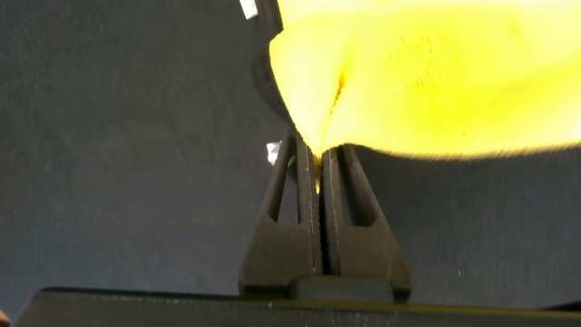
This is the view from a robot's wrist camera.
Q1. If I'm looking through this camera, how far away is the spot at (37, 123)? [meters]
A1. 0.235m.

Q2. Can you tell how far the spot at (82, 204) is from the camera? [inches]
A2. 10.3in.

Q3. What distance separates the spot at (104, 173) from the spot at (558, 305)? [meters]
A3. 0.420m.

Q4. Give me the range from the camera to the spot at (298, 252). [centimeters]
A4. 8.3cm.

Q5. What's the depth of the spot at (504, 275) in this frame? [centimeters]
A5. 25.8cm.

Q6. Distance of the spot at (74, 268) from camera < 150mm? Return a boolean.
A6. False

